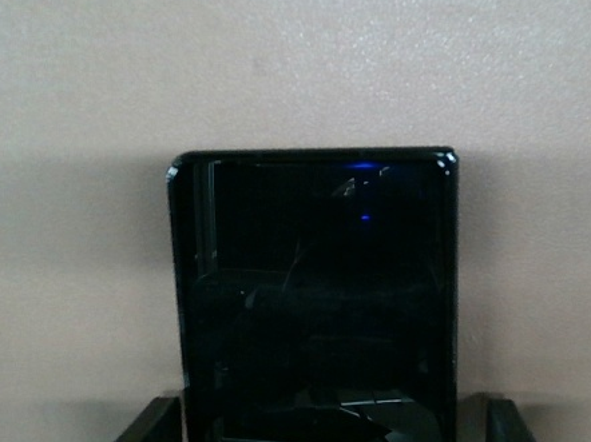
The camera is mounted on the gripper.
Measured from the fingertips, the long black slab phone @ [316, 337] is 2 inches away.
